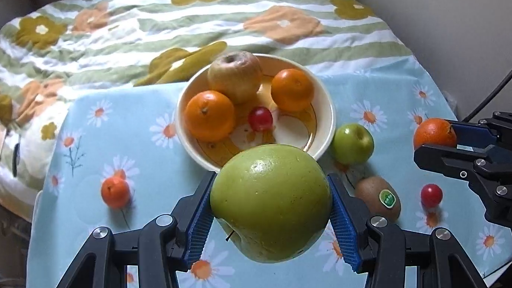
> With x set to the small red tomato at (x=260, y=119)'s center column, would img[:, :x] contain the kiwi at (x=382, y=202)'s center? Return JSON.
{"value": "no"}
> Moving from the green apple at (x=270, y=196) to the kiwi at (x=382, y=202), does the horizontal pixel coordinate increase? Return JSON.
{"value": "yes"}
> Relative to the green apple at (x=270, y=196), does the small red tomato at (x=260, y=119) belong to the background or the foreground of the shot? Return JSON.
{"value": "the background"}
